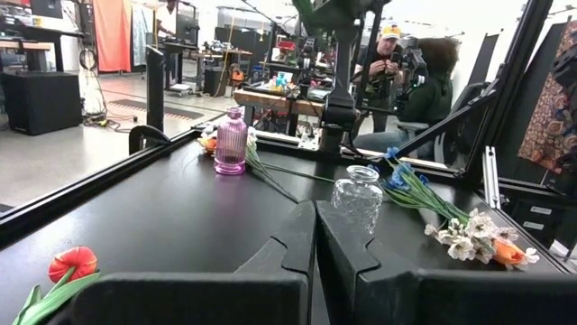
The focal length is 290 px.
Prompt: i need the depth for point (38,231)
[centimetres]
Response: 35.2 centimetres

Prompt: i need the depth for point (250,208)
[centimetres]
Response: 47.7 centimetres

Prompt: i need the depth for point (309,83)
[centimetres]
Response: 184.0 centimetres

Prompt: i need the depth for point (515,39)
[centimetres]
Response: 62.9 centimetres

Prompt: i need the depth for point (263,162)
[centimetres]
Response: 68.5 centimetres

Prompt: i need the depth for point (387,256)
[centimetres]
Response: 6.5 centimetres

